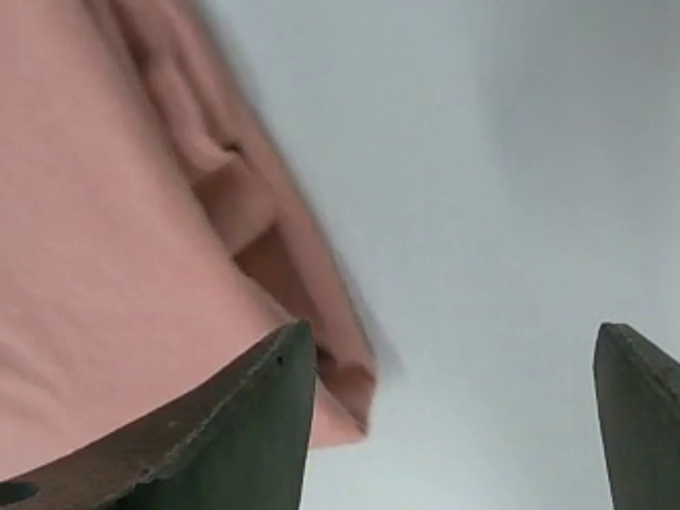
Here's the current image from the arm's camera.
Depth comparison between the point at (x=166, y=429) and the point at (x=300, y=177): which is farther? point at (x=300, y=177)
